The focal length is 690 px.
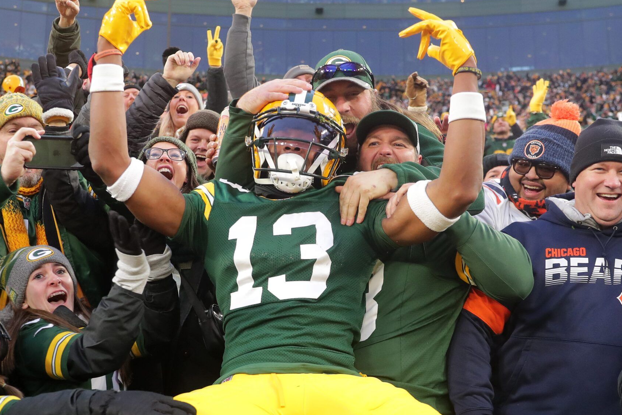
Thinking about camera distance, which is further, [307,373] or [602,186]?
[602,186]

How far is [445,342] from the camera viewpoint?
324cm

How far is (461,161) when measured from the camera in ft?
9.05

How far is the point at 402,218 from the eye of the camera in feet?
9.51

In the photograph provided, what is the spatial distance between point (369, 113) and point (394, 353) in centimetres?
121

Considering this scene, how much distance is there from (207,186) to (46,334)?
39.4 inches

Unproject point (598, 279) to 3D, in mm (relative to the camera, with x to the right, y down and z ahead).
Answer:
(1352, 337, 3274)

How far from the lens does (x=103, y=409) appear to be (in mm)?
2578

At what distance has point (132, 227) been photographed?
2.95 meters

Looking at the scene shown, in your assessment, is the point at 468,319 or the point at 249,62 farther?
the point at 249,62

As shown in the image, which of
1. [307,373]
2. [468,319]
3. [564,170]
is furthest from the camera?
[564,170]

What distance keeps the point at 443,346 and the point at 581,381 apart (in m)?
0.62

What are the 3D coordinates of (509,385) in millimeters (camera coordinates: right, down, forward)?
(928, 830, 3257)

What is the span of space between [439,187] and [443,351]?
0.85 m

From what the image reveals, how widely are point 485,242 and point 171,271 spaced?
1.52 m

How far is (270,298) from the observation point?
113 inches

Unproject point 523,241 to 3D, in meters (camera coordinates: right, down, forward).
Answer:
(1.06, 0.17, 3.46)

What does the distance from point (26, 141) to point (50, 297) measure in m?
0.81

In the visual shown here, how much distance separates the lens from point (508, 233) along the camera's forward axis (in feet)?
11.6

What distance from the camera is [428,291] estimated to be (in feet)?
10.5

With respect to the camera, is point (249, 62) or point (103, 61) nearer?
point (103, 61)

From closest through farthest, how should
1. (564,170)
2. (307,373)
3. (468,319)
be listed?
(307,373) < (468,319) < (564,170)

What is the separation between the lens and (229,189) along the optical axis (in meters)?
3.27
